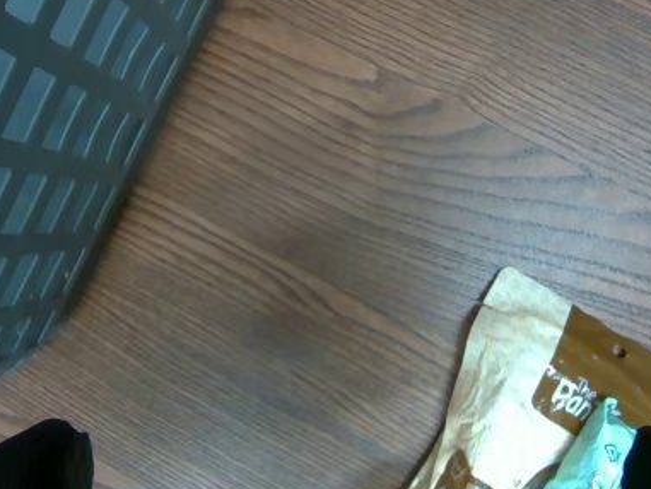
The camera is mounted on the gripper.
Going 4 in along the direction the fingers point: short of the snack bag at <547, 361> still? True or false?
True
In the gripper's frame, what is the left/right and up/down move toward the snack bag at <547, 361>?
10.5 cm to the right; 10.3 cm down
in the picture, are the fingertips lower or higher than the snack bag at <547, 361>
Lower
